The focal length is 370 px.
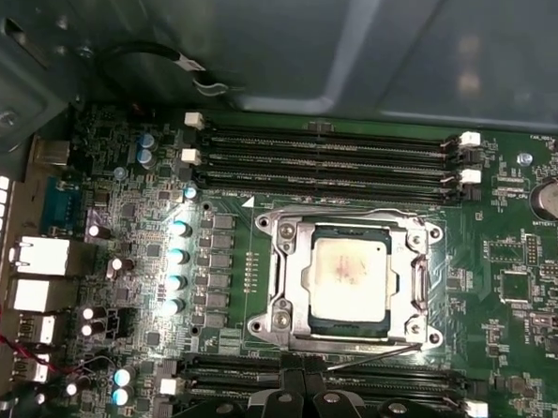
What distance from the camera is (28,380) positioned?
6.82 inches

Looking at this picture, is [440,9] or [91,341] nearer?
[440,9]

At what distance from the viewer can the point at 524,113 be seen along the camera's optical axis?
200 mm

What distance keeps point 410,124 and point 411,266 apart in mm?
82

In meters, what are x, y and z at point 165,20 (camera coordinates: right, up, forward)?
(-0.045, 0.075, 0.147)

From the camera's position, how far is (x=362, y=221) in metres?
0.204

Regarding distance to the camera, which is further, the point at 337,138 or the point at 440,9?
the point at 337,138

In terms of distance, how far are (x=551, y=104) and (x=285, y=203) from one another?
143 mm

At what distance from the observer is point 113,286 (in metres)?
0.196

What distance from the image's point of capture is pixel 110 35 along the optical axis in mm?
153

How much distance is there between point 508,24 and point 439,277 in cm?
12.4

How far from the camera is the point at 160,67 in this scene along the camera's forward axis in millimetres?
177

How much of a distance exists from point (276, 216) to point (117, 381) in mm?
116

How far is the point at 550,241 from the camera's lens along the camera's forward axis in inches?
8.14

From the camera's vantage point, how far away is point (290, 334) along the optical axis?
19.2cm

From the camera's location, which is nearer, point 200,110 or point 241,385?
point 241,385

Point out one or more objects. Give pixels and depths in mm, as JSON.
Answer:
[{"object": "silver-topped square cpu", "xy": [351, 276], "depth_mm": 193}]

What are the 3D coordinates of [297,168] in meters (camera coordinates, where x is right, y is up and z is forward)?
(0.010, 0.022, 0.206)
